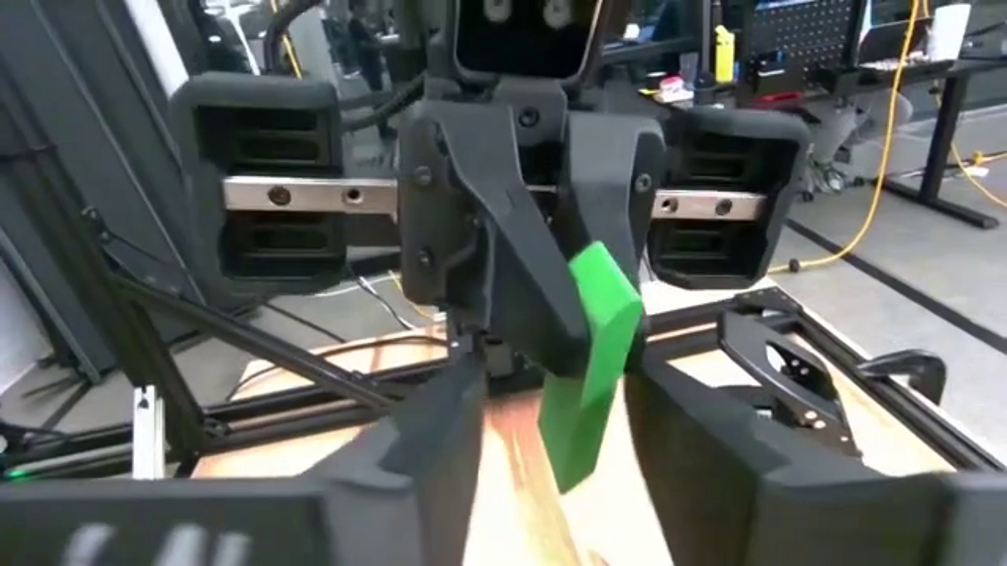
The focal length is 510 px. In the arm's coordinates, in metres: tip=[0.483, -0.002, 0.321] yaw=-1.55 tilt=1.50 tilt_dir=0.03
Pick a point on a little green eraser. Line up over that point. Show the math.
Little green eraser: at (611, 356)
Going straight down, the gripper lands at: (563, 370)
Offset right in the picture ≈ 0.010 m
Offset up in the picture ≈ -0.002 m
Picture right, in the arm's axes = (cos(yaw), sin(yaw)) = (cos(-1.55), sin(-1.55)) = (0.021, -1.000)
Picture up, in the arm's axes = (-sin(yaw), cos(yaw)) = (1.000, 0.021)
Move = offset right × picture right + offset up × picture up = 0.010 × (0.021, -1.000) + (-0.002) × (1.000, 0.021) = (-0.002, -0.010) m
New position = tip + move = (0.483, -0.002) + (-0.002, -0.010) = (0.481, -0.012) m
Distance to move = √((-0.002)² + (-0.010)²) = 0.010 m
Lined up already (within 0.02 m)? 0.010 < 0.02, so yes
